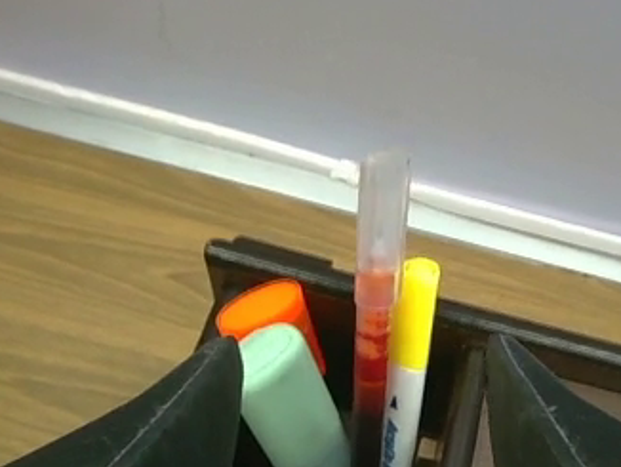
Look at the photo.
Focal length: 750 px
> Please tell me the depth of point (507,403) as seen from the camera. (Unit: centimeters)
Roughly 11.8 cm.
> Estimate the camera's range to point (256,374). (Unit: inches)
Roughly 7.3 in.
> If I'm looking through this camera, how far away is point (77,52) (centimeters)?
Roughly 44.9 cm.
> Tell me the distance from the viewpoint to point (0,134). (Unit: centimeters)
Roughly 44.3 cm.
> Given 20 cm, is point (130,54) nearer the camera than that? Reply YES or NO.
NO.
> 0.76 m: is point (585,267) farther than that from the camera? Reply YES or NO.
NO.
